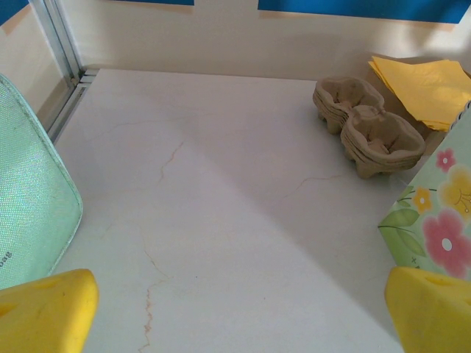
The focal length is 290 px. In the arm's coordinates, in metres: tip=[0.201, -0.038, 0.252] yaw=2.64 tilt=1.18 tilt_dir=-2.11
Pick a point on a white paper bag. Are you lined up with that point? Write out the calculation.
White paper bag: at (434, 220)
Going straight down, the gripper lands: below the picture
Offset right in the picture ~ 0.218 m
Offset up in the picture ~ 0.130 m
Picture right, in the arm's axes = (cos(yaw), sin(yaw)) = (cos(2.64), sin(2.64)) = (-0.877, 0.481)
Picture up, in the arm's axes = (-sin(yaw), cos(yaw)) = (-0.481, -0.877)
Move = offset right * picture right + offset up * picture up = 0.218 * (-0.877, 0.481) + 0.130 * (-0.481, -0.877) = (-0.254, -0.009) m
Target = tip + move = (0.201, -0.038) + (-0.254, -0.009) = (-0.053, -0.047) m
Length of the move = sqrt((-0.254)**2 + (-0.009)**2) = 0.254 m
Lined up (within 0.02 m)? 0.254 >= 0.02, so no
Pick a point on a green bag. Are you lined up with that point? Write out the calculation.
Green bag: at (29, 191)
Going straight down, the gripper lands: below the picture
Offset right in the picture ~ -0.183 m
Offset up in the picture ~ 0.129 m
Picture right, in the arm's axes = (cos(yaw), sin(yaw)) = (cos(2.64), sin(2.64)) = (-0.877, 0.481)
Picture up, in the arm's axes = (-sin(yaw), cos(yaw)) = (-0.481, -0.877)
Move = offset right * picture right + offset up * picture up = -0.183 * (-0.877, 0.481) + 0.129 * (-0.481, -0.877) = (0.098, -0.201) m
Target = tip + move = (0.201, -0.038) + (0.098, -0.201) = (0.299, -0.239) m
Length of the move = sqrt(0.098**2 + (-0.201)**2) = 0.224 m
Lined up (within 0.02 m)? 0.224 >= 0.02, so no
